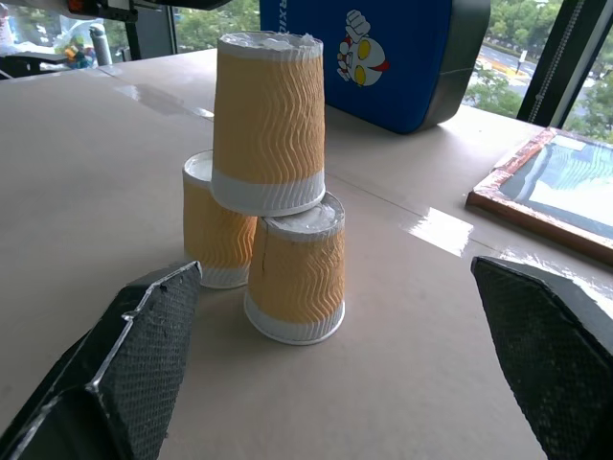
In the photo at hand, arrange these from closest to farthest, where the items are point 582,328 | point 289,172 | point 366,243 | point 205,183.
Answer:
point 582,328, point 289,172, point 205,183, point 366,243

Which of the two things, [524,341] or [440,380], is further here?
[440,380]

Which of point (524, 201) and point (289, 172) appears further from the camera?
point (524, 201)

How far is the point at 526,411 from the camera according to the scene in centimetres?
7.8

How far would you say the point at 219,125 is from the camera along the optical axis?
0.208 metres

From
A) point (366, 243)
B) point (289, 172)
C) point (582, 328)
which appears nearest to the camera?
point (582, 328)

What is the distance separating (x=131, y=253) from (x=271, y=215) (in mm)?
148

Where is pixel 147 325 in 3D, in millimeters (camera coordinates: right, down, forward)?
(-28, 18, 70)

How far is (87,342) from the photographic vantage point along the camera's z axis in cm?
6.1

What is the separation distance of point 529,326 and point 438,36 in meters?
0.454

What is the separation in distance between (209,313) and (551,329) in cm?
22.0

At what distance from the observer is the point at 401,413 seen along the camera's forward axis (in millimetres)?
209

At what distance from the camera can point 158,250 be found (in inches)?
11.99

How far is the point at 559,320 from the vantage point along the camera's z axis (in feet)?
0.224

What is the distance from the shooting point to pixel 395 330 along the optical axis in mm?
255

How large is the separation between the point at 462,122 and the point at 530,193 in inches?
8.92

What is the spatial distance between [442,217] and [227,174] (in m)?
0.236

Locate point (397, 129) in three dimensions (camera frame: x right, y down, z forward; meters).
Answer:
(0.135, -0.142, 0.534)

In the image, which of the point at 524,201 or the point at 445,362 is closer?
the point at 445,362

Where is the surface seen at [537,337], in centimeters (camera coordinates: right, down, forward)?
(4.7, 2.1, 7.4)

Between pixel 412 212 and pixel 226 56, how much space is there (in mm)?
244

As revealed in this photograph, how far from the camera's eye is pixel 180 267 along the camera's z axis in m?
0.086

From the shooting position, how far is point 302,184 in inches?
8.49
